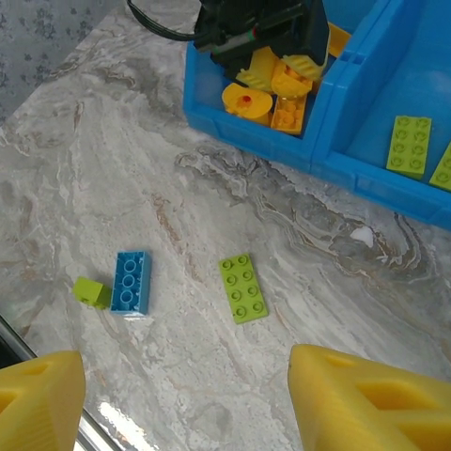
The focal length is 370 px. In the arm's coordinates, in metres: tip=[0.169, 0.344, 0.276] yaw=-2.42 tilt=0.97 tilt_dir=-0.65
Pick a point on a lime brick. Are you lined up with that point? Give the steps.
Lime brick: at (243, 288)
Where the gripper would land, going straight down: (272, 403)
Offset right in the picture: about -0.013 m
Offset up in the picture: about 0.099 m
Picture right, in the arm's axes = (cos(yaw), sin(yaw)) = (cos(-2.42), sin(-2.42)) = (-0.751, -0.661)
Picture up, in the arm's axes = (-sin(yaw), cos(yaw)) = (0.661, -0.751)
Move = offset right * picture right + offset up * picture up = -0.013 * (-0.751, -0.661) + 0.099 * (0.661, -0.751) = (0.075, -0.066) m
Goal = tip + move = (0.169, 0.344) + (0.075, -0.066) = (0.244, 0.278) m
Distance to move = sqrt(0.075^2 + (-0.066)^2) = 0.100 m
Lined up (within 0.02 m)? 0.100 >= 0.02, so no
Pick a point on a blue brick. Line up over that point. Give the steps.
Blue brick: at (131, 280)
Where the gripper would land, going straight down: (272, 403)
Offset right in the picture: about -0.127 m
Offset up in the picture: about 0.119 m
Picture right, in the arm's axes = (cos(yaw), sin(yaw)) = (cos(-2.42), sin(-2.42)) = (-0.751, -0.661)
Picture up, in the arm's axes = (-sin(yaw), cos(yaw)) = (0.661, -0.751)
Move = offset right * picture right + offset up * picture up = -0.127 * (-0.751, -0.661) + 0.119 * (0.661, -0.751) = (0.174, -0.005) m
Goal = tip + move = (0.169, 0.344) + (0.174, -0.005) = (0.343, 0.339) m
Distance to move = sqrt(0.174^2 + (-0.005)^2) = 0.174 m
Lined up to begin with (within 0.02 m)? 0.174 >= 0.02, so no
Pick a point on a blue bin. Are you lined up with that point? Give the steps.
Blue bin: at (251, 140)
Where the gripper would land, going straight down: (272, 403)
Offset right in the picture: about 0.015 m (as if seen from straight overhead; perspective puts the point's pixel left of the landing spot)
Offset up in the picture: about 0.244 m
Picture right, in the arm's axes = (cos(yaw), sin(yaw)) = (cos(-2.42), sin(-2.42)) = (-0.751, -0.661)
Picture up, in the arm's axes = (-sin(yaw), cos(yaw)) = (0.661, -0.751)
Move = offset right * picture right + offset up * picture up = 0.015 * (-0.751, -0.661) + 0.244 * (0.661, -0.751) = (0.150, -0.193) m
Goal = tip + move = (0.169, 0.344) + (0.150, -0.193) = (0.319, 0.151) m
Distance to move = sqrt(0.150^2 + (-0.193)^2) = 0.244 m
Lined up (within 0.02 m)? 0.244 >= 0.02, so no
